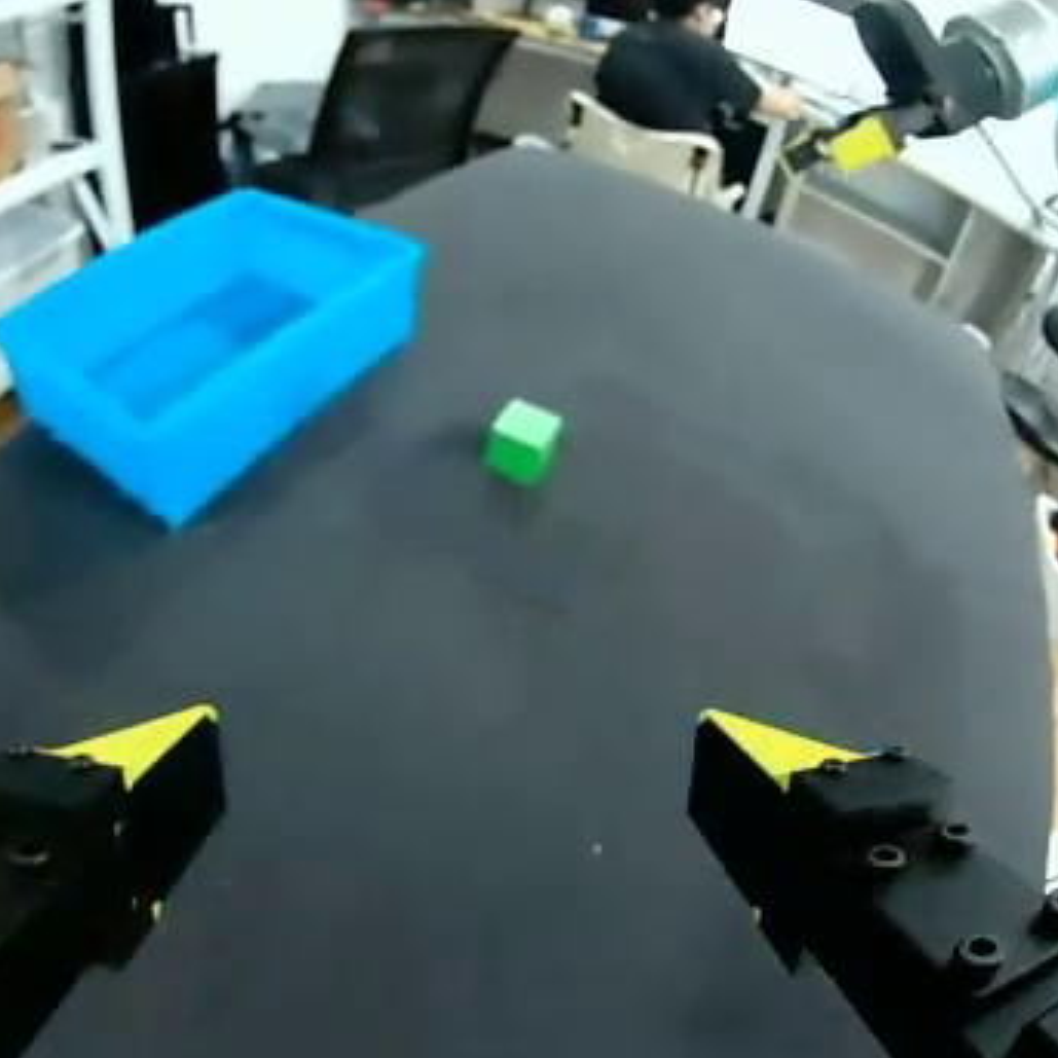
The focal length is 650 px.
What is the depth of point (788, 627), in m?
0.310
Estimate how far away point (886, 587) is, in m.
0.336
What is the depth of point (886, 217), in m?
2.116
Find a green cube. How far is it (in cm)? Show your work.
Location: (522, 439)
Edges: (506, 479), (536, 404)
Size in pixels = √((536 - 506)² + (479 - 404)²) = 81 px
Physical size ≈ 4.4 cm
Depth = focal length × physical size / size in pixels = 650 × 4.4 / 81 = 35.3 cm
